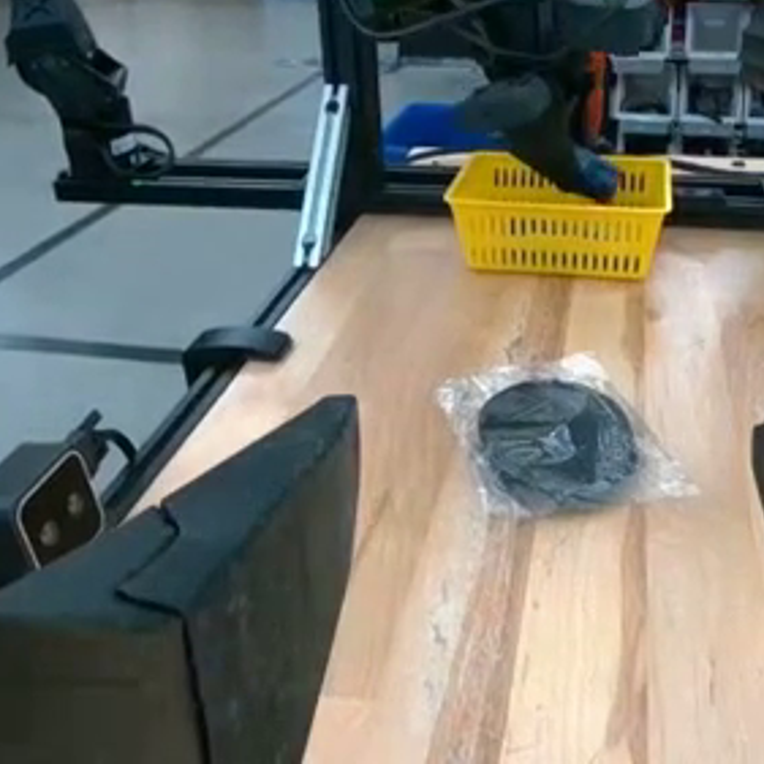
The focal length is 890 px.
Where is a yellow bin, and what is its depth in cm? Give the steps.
Position in the image: (534, 229)
Edge pixels: (452, 212), (664, 219)
Size in pixels = sqrt((664 - 452)^2 + (219 - 212)^2) = 212 px
Physical size ≈ 14.3 cm
Depth = focal length * physical size / size in pixels = 890 * 14.3 / 212 = 60.0 cm
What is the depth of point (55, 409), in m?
1.899
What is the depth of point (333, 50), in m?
0.686
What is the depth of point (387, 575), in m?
0.366
